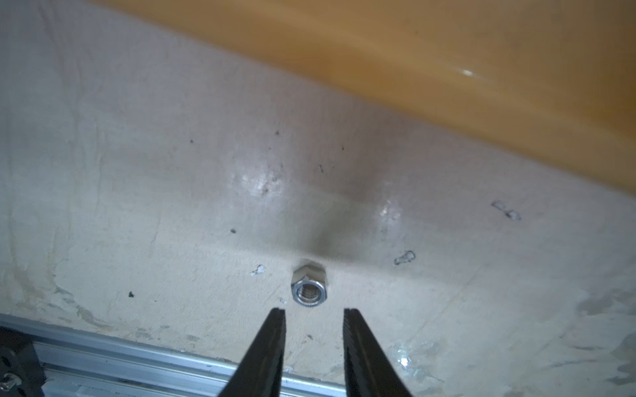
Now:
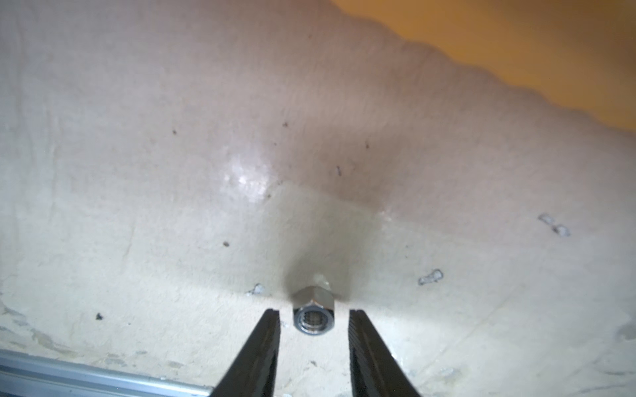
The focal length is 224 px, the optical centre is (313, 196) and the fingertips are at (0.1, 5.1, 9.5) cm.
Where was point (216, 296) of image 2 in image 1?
[226, 276]
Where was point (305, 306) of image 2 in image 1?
[300, 281]
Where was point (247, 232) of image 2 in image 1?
[250, 220]
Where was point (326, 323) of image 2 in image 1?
[319, 296]
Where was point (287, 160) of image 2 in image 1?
[279, 161]
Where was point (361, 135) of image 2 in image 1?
[337, 140]
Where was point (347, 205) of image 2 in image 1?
[330, 196]
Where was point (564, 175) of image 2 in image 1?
[508, 168]
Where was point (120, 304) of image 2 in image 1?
[148, 283]
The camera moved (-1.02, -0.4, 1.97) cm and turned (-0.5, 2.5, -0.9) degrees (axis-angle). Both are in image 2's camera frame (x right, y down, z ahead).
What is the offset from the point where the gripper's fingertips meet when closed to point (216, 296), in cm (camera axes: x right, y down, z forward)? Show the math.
Match in image 1: (226, 276)
Lens distortion: small
With the camera's turn undone = (226, 276) rotated by (0.5, -2.5, 0.9) degrees = (214, 274)
Shift in y = 274 − 296 = -22 px
Pixels from centre = 274 − 196 = 78 px
Depth = (focal length × move down − pixels from centre × move ahead) ÷ shift = (224 × (-0.4) − 78 × 1.97) ÷ (-22) = (-89.6 − 153.66) ÷ (-22) = -243.26 ÷ (-22) = 11.1 cm
Right of the camera ≈ -4.8 cm
Down from the camera ≈ 4.6 cm
From the fingertips = (right, down, depth) − fingertips = (-4.8, 4.6, 11.1) − (0.1, 5.1, 9.5) = (-4.9, -0.5, 1.6) cm
Between the fingers? no
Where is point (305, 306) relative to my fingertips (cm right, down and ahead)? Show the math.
Match in image 1: (300, 281)
Lens distortion: small
With the camera's turn undone = (300, 281) rotated by (0.5, -2.5, 0.9) degrees = (289, 279)
Shift in y = 279 − 306 = -27 px
Pixels from centre = 279 − 196 = 83 px
Depth = (focal length × move down − pixels from centre × move ahead) ÷ shift = (224 × (-0.4) − 83 × 1.97) ÷ (-27) = (-89.6 − 163.51) ÷ (-27) = -253.11 ÷ (-27) = 9.4 cm
Right of the camera ≈ -0.4 cm
Down from the camera ≈ 4.3 cm
From the fingertips = (right, down, depth) − fingertips = (-0.4, 4.3, 9.4) − (0.1, 5.1, 9.5) = (-0.5, -0.8, -0.1) cm
Between the fingers? yes
